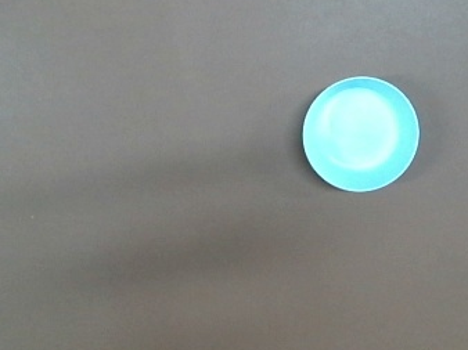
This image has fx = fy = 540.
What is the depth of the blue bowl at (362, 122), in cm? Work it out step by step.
Real span ≈ 12.2 cm
Edges: (319, 175), (401, 93)
Span in pixels = sqrt((401 - 319)^2 + (175 - 93)^2) = 116 px
Depth = focal length * real span / span in pixels = 540 * 12.2 / 116 = 56.8 cm
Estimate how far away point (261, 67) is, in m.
0.585
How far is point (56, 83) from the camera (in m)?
0.602
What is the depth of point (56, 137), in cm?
61.4
